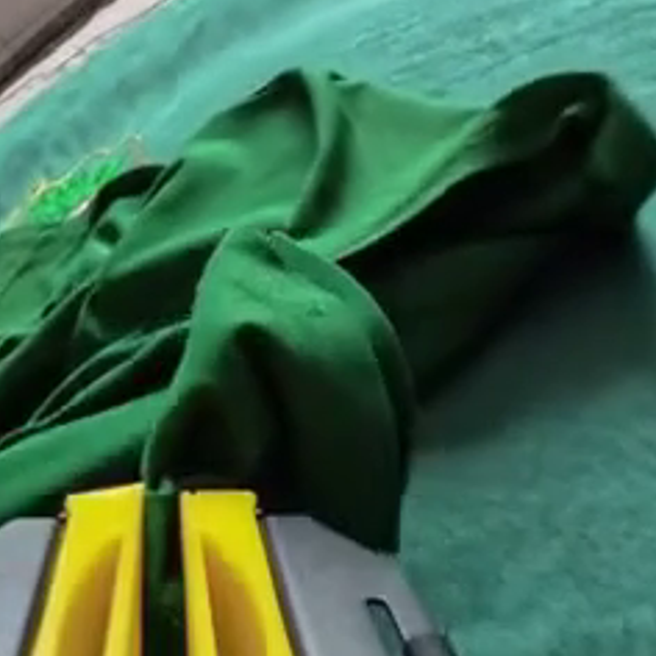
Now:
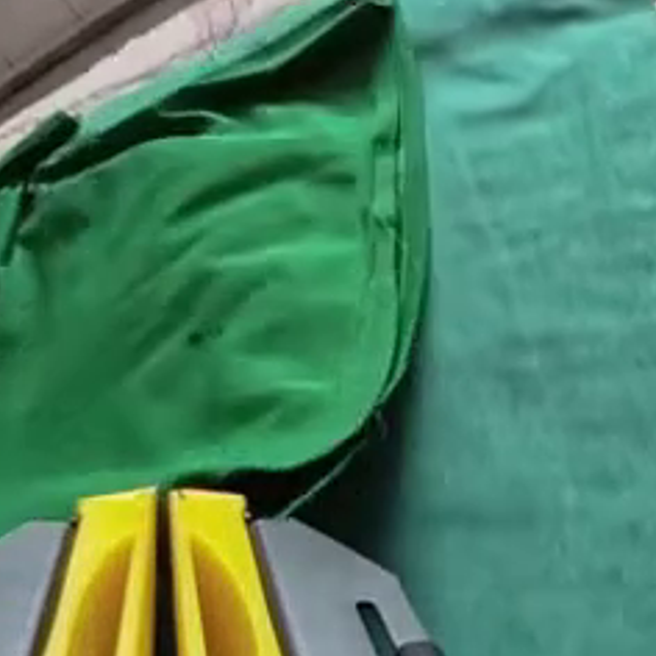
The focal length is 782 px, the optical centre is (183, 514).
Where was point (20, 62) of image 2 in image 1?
[16, 39]
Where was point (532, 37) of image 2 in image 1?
out of view
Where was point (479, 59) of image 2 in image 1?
out of view
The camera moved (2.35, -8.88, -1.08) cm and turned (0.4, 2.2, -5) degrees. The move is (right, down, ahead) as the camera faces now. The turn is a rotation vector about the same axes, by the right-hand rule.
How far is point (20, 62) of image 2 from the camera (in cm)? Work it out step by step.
Same point in image 1: (16, 39)
Lens distortion: too large to triangulate
Depth ≈ 179.3 cm
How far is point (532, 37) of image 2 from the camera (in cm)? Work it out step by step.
Same point in image 1: out of view, so can't triangulate
Depth ≈ 45.5 cm
